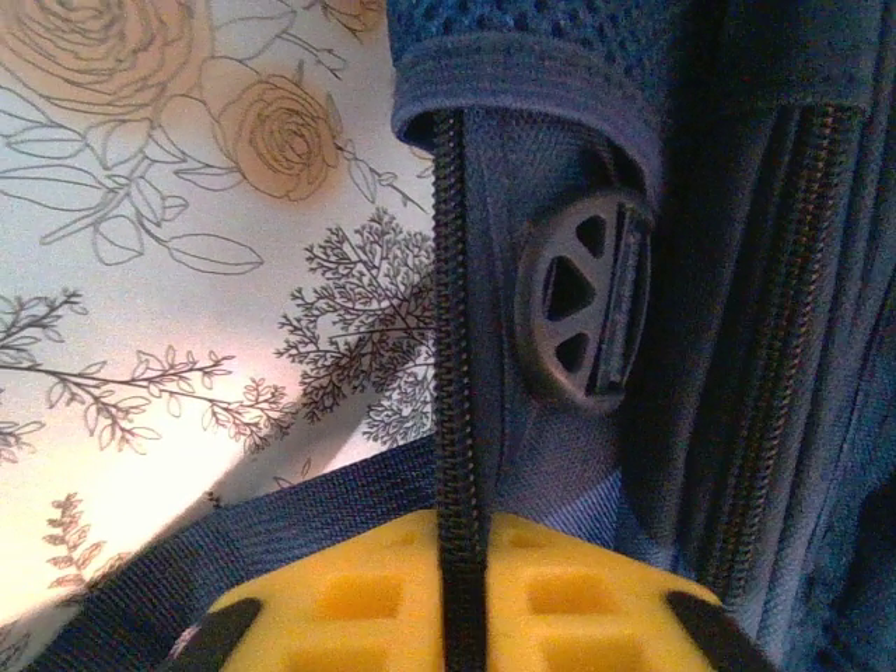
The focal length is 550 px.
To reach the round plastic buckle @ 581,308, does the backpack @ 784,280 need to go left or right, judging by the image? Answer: left
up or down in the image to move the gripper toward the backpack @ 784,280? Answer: up
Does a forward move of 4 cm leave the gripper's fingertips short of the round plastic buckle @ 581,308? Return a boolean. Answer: false
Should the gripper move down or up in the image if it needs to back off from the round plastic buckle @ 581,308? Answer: down
